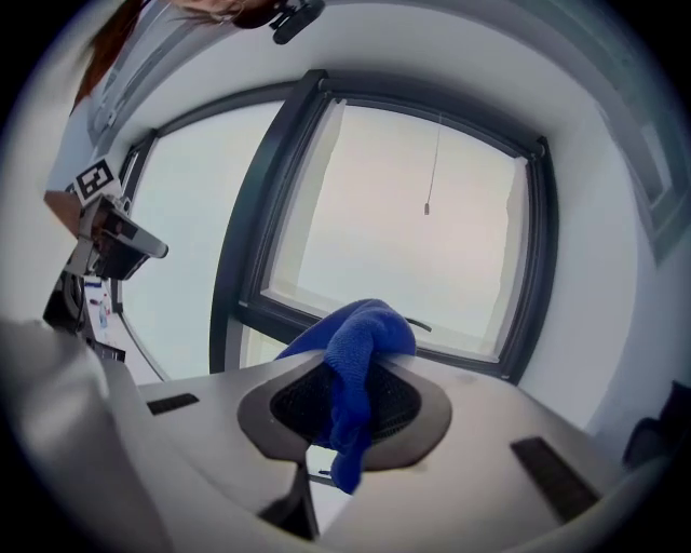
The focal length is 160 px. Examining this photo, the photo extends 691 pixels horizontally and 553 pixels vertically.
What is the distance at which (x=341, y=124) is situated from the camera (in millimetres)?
461

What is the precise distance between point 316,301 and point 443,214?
0.458 m

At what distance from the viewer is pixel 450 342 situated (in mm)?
424

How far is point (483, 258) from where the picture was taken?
41.3 centimetres

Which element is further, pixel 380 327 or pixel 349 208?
pixel 349 208

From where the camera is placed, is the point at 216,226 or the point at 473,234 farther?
the point at 216,226

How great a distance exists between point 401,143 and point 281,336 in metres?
0.702

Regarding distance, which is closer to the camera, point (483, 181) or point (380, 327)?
point (380, 327)

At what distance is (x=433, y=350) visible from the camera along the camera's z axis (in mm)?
396

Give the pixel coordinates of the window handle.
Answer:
(421, 324)

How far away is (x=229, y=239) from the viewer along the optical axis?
389mm

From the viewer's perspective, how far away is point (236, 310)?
419 millimetres

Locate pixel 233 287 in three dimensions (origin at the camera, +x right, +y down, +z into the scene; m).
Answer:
(-0.314, 0.043, 0.392)

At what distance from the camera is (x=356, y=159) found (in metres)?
0.459

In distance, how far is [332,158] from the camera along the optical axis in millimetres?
468

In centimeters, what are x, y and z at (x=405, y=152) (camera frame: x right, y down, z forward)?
(18.2, -38.3, 43.9)

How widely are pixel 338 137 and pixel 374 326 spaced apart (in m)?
0.620

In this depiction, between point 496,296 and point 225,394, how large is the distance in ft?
2.055
